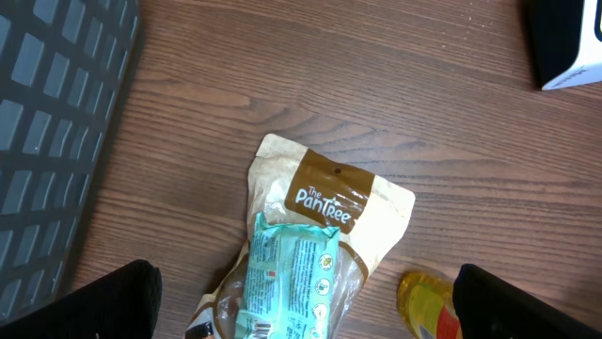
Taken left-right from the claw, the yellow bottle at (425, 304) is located 104 mm right.
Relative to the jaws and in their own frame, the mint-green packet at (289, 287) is 10 mm left, 118 mm down and 106 mm forward.
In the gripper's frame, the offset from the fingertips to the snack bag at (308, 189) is 5 mm right, 62 mm down and 166 mm forward.
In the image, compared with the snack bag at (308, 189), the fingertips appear lower.
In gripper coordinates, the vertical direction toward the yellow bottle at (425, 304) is down.
